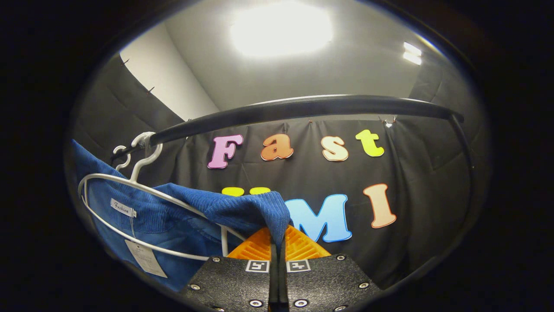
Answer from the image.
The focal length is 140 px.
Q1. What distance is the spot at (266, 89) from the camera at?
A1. 190.1 cm

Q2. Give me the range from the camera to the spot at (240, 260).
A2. 6.3 cm

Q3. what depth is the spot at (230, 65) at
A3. 141.8 cm

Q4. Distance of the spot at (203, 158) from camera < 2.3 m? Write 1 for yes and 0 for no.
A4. 1

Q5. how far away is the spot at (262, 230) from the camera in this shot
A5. 11.5 cm

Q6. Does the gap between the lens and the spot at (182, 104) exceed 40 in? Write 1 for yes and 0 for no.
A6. 1

